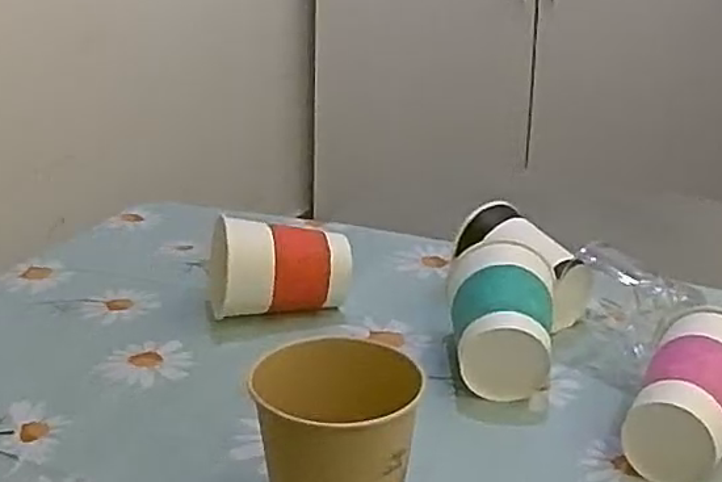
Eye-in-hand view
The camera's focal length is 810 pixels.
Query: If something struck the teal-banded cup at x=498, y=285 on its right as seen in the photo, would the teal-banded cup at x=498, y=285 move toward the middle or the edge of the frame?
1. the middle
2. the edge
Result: 1
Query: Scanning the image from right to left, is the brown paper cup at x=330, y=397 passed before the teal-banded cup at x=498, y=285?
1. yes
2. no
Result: 2
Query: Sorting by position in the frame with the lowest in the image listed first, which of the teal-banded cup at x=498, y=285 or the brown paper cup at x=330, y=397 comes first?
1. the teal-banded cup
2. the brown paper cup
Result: 2
